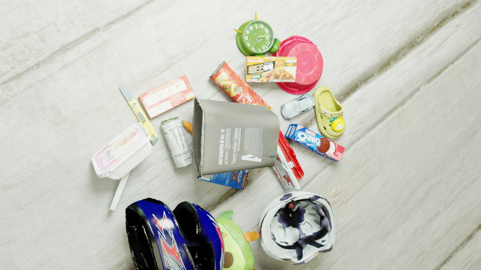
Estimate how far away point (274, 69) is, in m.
1.047
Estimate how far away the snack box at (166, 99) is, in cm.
103.0
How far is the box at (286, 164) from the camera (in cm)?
112.4
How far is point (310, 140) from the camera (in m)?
1.147
